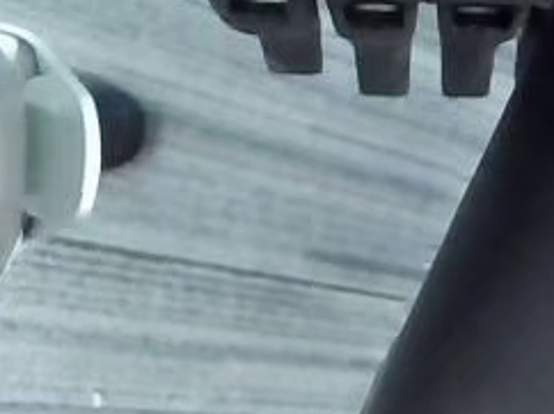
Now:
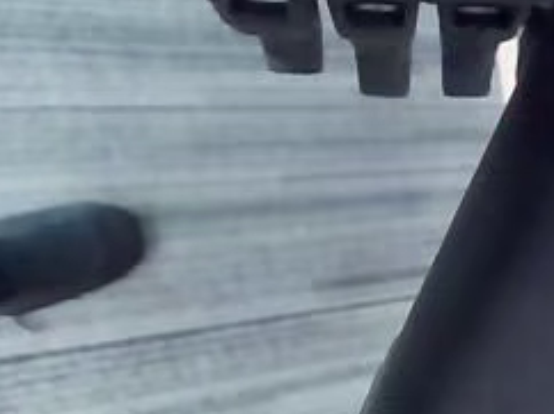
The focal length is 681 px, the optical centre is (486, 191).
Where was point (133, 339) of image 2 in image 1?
[90, 244]
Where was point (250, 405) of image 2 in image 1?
[191, 360]
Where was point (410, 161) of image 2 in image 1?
[443, 157]
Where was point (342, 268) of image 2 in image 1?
[338, 244]
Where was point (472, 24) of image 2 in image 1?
on the gripper
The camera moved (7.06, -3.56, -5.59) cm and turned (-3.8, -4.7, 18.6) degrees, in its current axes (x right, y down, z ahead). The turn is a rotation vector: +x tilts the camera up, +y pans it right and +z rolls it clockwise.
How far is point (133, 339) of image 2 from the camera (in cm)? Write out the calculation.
Same point in image 1: (90, 244)
Lens distortion: small
Without the rotation = (90, 244) rotated by (3.8, 4.7, -18.6) degrees = (192, 307)
Disparity in x = 192 - 133 = 59 px
Pixels from centre = 192 - 486 = -294 px
Depth = (focal length × move right - pixels from centre × move ahead) / disparity = (681 × 7.06 - (-294) × (-5.59)) / 59 = (4807.86 - 1643.46) / 59 = 3164.4 / 59 = 53.6 cm
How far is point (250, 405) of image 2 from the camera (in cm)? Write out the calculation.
Same point in image 1: (191, 360)
Lens distortion: small
Without the rotation = (191, 360) rotated by (3.8, 4.7, -18.6) degrees = (317, 382)
Disparity in x = 317 - 250 = 67 px
Pixels from centre = 317 - 486 = -169 px
Depth = (focal length × move right - pixels from centre × move ahead) / disparity = (681 × 7.06 - (-169) × (-5.59)) / 67 = (4807.86 - 944.71) / 67 = 3863.15 / 67 = 57.7 cm
